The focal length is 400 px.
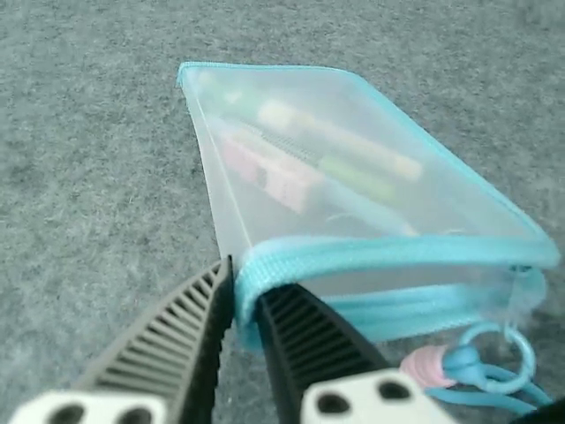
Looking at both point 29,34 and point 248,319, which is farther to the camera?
point 29,34

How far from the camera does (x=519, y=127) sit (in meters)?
0.300

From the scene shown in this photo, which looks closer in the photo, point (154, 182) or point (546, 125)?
point (154, 182)

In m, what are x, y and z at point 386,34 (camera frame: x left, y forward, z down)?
(-0.091, 0.348, -0.156)

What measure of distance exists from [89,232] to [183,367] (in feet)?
0.506

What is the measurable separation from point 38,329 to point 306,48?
0.887ft

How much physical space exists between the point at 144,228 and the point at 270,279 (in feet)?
0.421

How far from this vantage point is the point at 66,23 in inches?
12.22

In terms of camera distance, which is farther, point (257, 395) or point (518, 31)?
point (518, 31)

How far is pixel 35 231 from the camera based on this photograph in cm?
21.0

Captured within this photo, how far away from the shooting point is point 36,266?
199 mm

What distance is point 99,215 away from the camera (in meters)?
0.220

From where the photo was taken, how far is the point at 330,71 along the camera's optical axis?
0.974 feet

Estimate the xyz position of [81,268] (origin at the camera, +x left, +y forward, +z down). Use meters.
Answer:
(0.100, 0.201, 0.028)

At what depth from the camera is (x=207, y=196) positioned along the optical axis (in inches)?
9.22

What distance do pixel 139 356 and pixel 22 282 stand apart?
5.63 inches

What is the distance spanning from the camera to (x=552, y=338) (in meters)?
0.199
